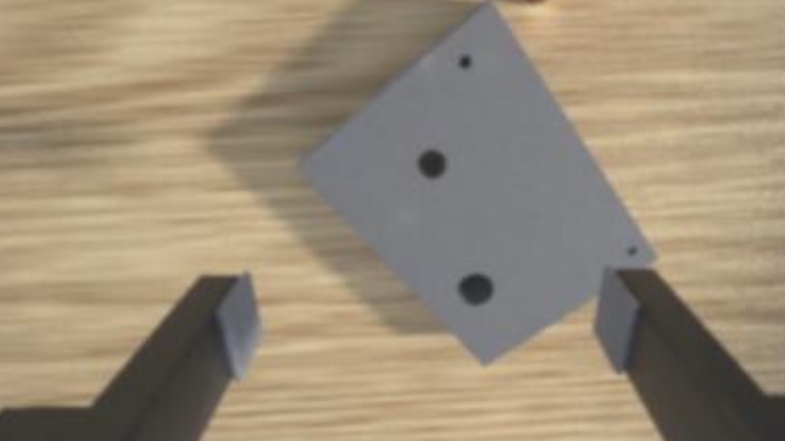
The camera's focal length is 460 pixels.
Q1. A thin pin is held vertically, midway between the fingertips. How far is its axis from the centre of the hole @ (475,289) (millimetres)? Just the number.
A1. 49

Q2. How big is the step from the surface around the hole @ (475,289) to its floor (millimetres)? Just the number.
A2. 23

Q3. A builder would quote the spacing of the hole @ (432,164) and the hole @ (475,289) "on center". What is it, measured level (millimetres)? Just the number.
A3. 63

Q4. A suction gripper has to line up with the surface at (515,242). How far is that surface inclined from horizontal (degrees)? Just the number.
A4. 0

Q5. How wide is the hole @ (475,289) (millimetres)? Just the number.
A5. 17

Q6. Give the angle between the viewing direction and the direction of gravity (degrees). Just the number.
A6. 23

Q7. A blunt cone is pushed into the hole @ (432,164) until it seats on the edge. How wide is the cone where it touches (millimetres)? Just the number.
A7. 12

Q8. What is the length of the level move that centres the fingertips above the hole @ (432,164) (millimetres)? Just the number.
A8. 17

